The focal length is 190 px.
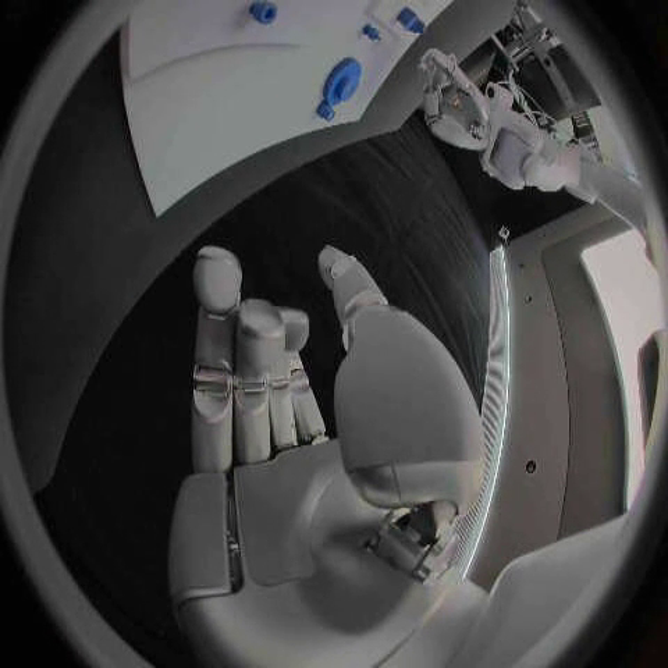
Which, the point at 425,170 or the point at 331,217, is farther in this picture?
the point at 425,170

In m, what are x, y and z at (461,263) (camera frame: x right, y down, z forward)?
(1.193, -0.492, 1.397)

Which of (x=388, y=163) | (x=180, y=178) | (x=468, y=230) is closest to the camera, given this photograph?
(x=180, y=178)

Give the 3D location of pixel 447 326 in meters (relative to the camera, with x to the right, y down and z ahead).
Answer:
(0.819, -0.031, 1.141)

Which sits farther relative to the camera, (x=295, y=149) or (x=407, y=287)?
(x=407, y=287)

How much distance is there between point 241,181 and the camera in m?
0.204

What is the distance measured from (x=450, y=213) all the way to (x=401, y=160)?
0.674 meters

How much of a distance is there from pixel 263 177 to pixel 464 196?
274.2 centimetres

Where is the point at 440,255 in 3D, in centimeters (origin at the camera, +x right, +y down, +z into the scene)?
(84.7, -46.5, 122.9)

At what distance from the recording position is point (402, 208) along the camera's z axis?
43.30 inches

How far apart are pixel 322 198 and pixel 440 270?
94.1 centimetres

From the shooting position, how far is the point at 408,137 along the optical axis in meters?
1.388

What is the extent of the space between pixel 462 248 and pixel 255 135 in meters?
1.960

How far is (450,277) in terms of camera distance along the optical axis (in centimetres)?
125.4

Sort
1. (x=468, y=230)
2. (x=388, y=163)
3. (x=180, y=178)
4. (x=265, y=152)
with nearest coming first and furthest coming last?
1. (x=180, y=178)
2. (x=265, y=152)
3. (x=388, y=163)
4. (x=468, y=230)

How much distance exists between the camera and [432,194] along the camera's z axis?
1.356 meters

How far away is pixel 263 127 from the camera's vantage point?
0.505ft

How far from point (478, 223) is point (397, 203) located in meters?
1.876

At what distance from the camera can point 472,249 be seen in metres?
1.608

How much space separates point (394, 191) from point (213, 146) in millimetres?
1275

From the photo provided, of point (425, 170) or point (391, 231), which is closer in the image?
point (391, 231)

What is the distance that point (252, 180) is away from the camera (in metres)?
0.222

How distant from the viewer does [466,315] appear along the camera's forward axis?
131.1 centimetres
